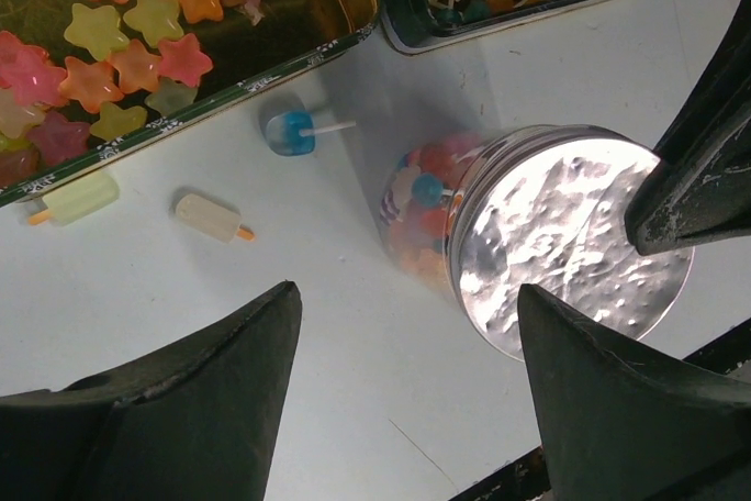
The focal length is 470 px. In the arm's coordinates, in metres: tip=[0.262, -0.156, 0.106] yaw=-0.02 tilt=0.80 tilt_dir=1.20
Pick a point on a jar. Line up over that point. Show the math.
Jar: pixel (503, 204)
Going straight down, the gripper lands at: (340, 246)
Error right in the image: about 0.030 m
Error up in the image: about 0.028 m
Image right, in the arm's axes = (cos(yaw), sin(yaw)) = (cos(-0.02), sin(-0.02)) = (1.000, -0.020)
Image up, in the arm's axes = (-sin(yaw), cos(yaw)) = (0.020, 1.000)
Move = error right * image right + error up * image up = 0.030 * (1.000, -0.020) + 0.028 * (0.020, 1.000) = (0.031, 0.027) m
Target = tip + move = (0.262, -0.156) + (0.031, 0.027) = (0.293, -0.129) m
Length of the move = sqrt(0.031^2 + 0.027^2) = 0.041 m
Already lined up (within 0.02 m)? 0.041 >= 0.02, so no
